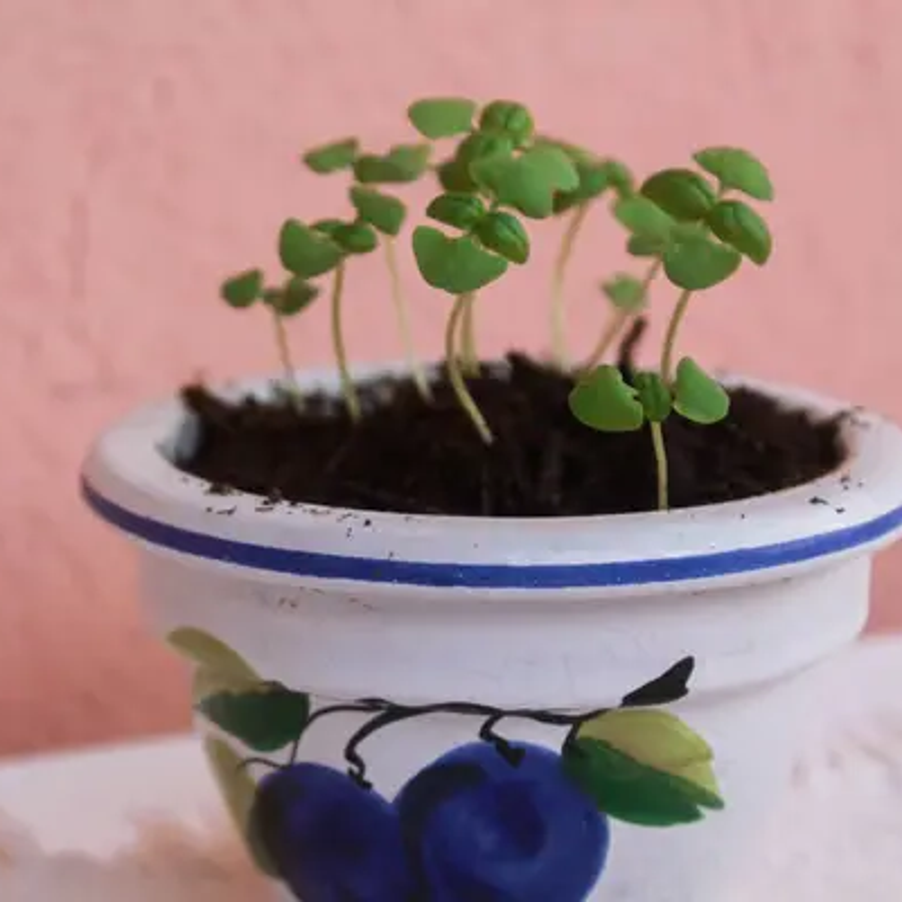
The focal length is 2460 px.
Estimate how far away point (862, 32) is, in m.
0.483
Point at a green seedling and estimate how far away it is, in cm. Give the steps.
Position in the image: (695, 267)
Edges: (659, 506), (722, 149)
Apparent span = √((722 - 659)² + (506 - 149)²) = 363 px
Actual span ≈ 4.3 cm
Depth = focal length × actual span / apparent span = 2460 × 4.3 / 363 = 29.1 cm
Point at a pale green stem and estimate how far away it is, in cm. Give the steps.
Position in the image: (404, 321)
Edges: (384, 235), (425, 400)
Apparent span = √((425 - 384)² + (400 - 235)²) = 170 px
Actual span ≈ 2.5 cm
Depth = focal length × actual span / apparent span = 2460 × 2.5 / 170 = 36.2 cm
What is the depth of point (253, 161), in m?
0.439
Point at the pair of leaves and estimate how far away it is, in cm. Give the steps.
Position in the image: (646, 398)
Edges: (569, 402), (727, 395)
Apparent span = √((727 - 569)² + (402 - 395)²) = 158 px
Actual span ≈ 1.8 cm
Depth = focal length × actual span / apparent span = 2460 × 1.8 / 158 = 28.0 cm
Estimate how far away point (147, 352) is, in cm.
44.1
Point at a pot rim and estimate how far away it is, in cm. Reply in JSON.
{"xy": [508, 542], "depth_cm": 27.6}
